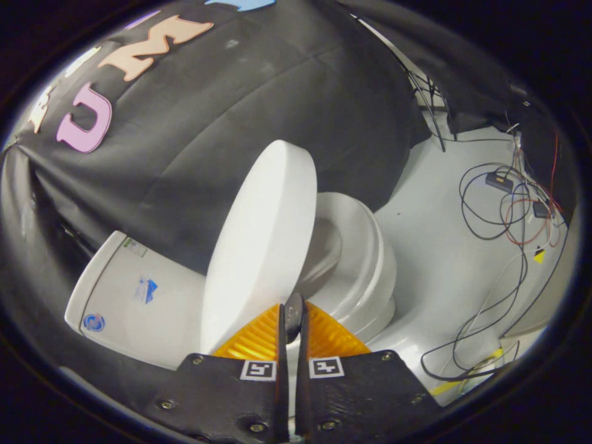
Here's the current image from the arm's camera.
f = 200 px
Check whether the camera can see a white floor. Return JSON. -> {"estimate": true}
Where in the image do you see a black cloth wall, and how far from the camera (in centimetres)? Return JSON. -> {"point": [260, 111], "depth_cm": 53}
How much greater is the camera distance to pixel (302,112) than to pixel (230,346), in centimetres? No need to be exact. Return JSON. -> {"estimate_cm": 47}
